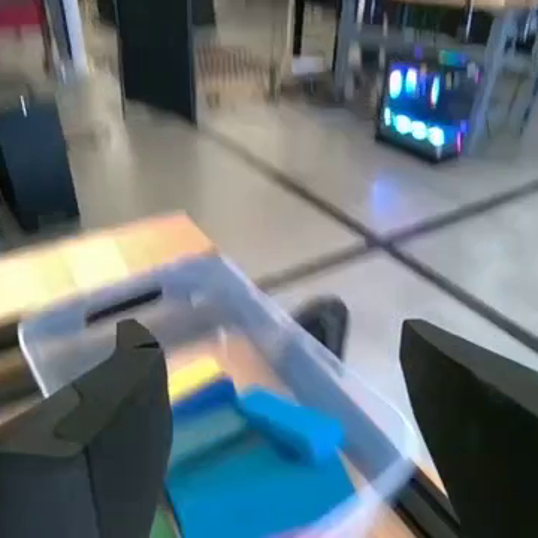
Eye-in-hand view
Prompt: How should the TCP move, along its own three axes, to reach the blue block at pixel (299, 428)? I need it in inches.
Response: right 1, down 5 and forward 5

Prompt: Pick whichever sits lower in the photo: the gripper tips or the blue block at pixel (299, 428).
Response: the blue block at pixel (299, 428)

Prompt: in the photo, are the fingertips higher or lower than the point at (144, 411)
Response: higher

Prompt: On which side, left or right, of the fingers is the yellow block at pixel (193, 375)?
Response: left

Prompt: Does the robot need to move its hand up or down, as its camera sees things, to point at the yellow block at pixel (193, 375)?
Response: down

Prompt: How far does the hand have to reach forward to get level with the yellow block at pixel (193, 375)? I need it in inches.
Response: 7

